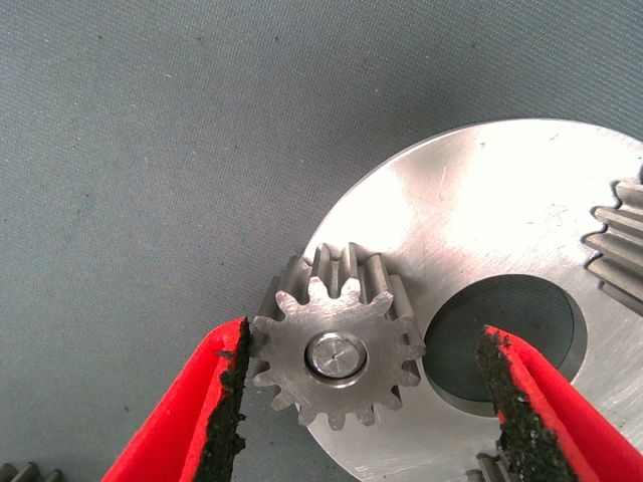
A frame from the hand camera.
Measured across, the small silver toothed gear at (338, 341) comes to 1.5 in.
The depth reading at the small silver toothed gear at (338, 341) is 3.5 in.
